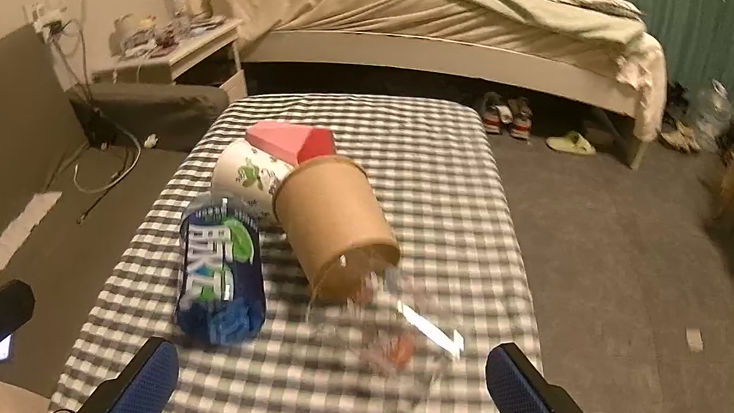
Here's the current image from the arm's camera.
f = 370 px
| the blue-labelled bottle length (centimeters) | 12 |
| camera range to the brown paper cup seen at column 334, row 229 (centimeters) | 26 |
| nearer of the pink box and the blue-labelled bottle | blue-labelled bottle |
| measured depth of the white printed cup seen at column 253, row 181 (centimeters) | 33 |
